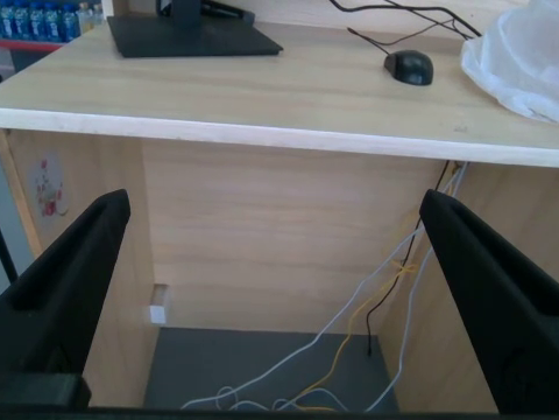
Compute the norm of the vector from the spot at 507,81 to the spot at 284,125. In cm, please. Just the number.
29.6
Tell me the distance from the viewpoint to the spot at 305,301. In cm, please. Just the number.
120.5
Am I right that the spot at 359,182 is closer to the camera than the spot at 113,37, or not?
no
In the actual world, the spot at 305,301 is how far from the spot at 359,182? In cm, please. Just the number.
45.2
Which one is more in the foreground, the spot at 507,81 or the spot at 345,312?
spot at 507,81
